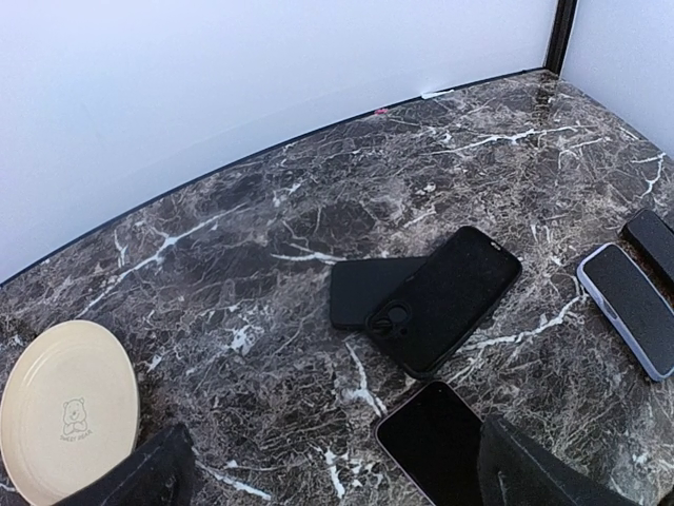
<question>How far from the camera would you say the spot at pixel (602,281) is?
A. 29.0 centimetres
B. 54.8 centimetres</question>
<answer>A.</answer>
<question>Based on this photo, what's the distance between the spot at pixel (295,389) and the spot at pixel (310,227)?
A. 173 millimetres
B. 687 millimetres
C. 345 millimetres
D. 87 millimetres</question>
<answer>A.</answer>
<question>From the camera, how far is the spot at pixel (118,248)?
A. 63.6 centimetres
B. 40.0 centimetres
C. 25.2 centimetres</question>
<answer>B.</answer>
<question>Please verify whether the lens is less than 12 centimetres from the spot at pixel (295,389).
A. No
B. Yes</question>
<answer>A.</answer>
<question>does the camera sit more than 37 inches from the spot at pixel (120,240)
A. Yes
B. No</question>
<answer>B.</answer>
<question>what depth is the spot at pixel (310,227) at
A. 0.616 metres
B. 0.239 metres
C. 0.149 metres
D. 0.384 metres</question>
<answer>D.</answer>
